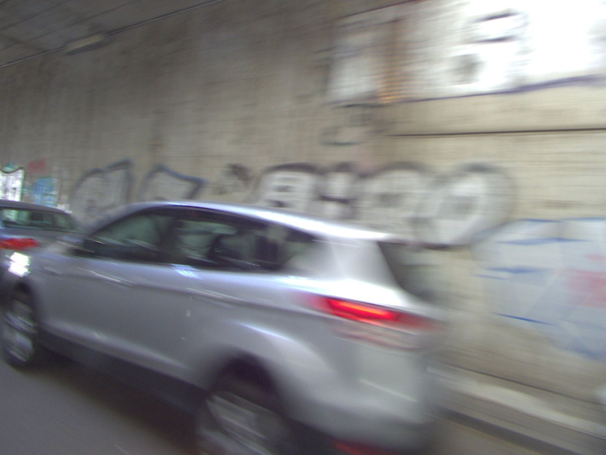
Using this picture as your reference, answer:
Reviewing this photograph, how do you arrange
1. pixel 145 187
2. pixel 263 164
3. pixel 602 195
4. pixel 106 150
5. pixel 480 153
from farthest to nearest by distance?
pixel 106 150 > pixel 145 187 > pixel 263 164 > pixel 480 153 > pixel 602 195

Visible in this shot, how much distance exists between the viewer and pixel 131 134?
749cm

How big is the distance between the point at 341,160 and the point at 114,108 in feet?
18.2

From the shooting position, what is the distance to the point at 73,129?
877 cm

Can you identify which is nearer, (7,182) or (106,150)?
(106,150)

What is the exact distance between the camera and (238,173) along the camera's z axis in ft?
19.0

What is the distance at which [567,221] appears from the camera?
3.45 metres

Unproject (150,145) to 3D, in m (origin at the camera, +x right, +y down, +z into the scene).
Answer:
(-2.82, -1.46, 7.11)

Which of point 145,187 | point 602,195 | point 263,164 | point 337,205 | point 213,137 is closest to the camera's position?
point 602,195

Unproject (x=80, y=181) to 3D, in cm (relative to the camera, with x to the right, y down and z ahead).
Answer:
(-483, -96, 842)

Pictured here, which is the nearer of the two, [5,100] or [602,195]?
[602,195]

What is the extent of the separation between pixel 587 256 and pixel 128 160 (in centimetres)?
746

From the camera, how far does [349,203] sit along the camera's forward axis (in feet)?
15.4

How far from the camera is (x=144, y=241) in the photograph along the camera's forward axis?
114 inches

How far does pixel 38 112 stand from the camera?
386 inches

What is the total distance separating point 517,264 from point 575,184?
89cm

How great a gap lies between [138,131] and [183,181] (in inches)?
68.7

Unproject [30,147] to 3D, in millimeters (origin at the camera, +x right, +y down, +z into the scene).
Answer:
(-6917, -1941, 9893)

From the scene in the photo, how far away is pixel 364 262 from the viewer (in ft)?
6.57

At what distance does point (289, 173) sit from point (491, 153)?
8.52ft

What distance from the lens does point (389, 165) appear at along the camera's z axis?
4.46 metres

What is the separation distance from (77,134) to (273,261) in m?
7.28

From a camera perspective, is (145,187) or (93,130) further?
(93,130)
